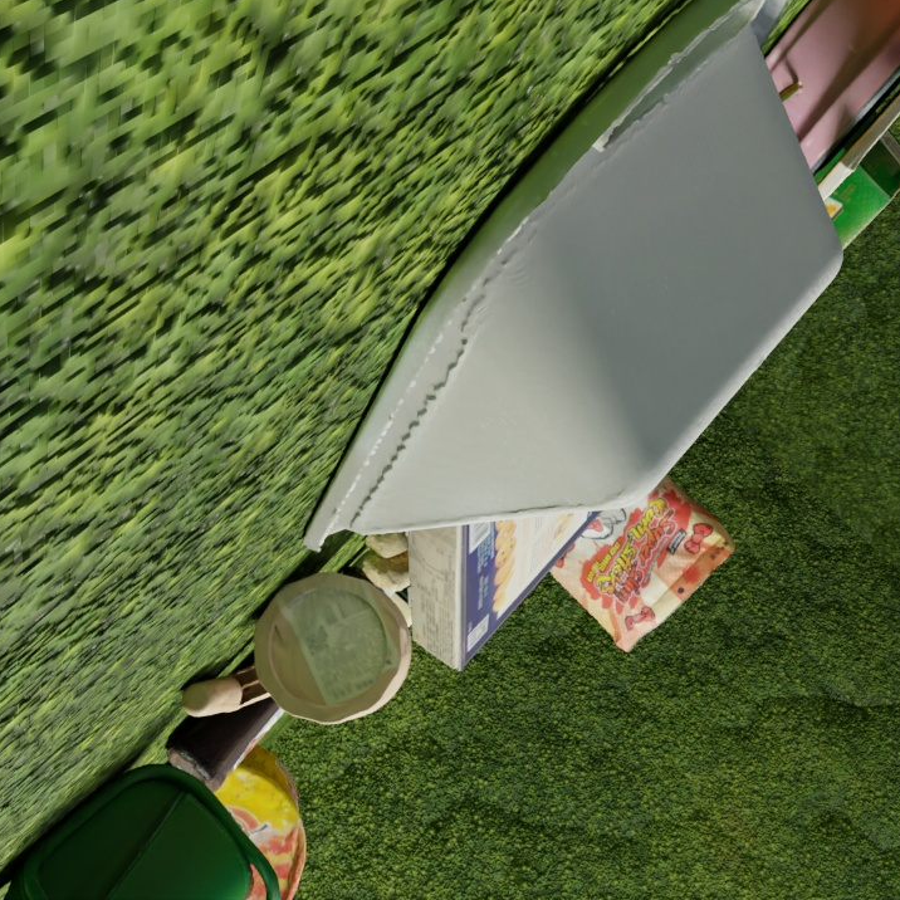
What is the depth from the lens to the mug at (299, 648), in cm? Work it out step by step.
Opposite edges: (185, 690), (399, 688)
Actual size across the view ~ 12.0 cm
Size in pixels = sqrt((399 - 185)**2 + (690 - 688)**2) = 214 px
Focal length ~ 1150 px
Distance from the camera = focal length * actual size / size in pixels = 1150 * 12.0 / 214 = 64.5 cm
